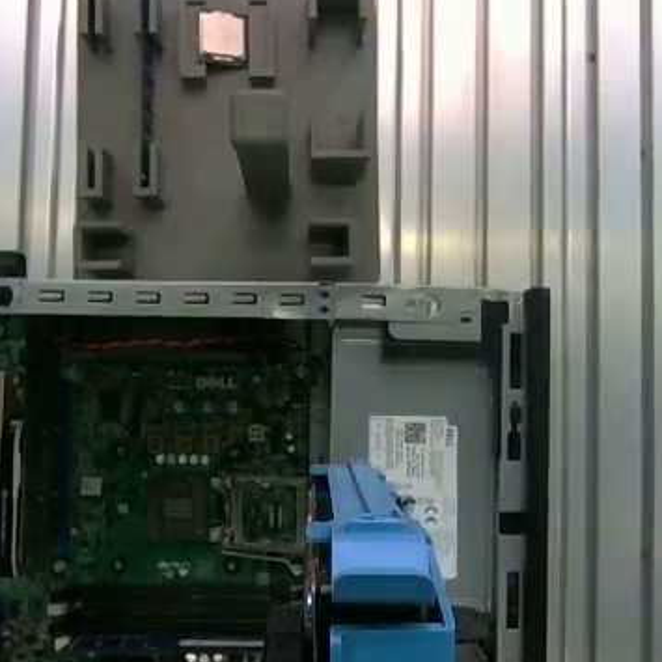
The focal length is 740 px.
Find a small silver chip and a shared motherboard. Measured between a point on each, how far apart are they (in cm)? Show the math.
Small silver chip: pixel (220, 30), depth ~ 50.6 cm
Shared motherboard: pixel (125, 468), depth ~ 48.9 cm
Difference across the image ~ 30.4 cm
Depth difference = 50.6 - 48.9 = 1.7 cm
Total distance = sqrt(difference across the image**2 + depth difference**2) = sqrt(30.4**2 + 1.7**2) = 30.4 cm
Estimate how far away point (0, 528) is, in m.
0.416
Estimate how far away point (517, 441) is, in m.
0.346
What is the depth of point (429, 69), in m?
0.528
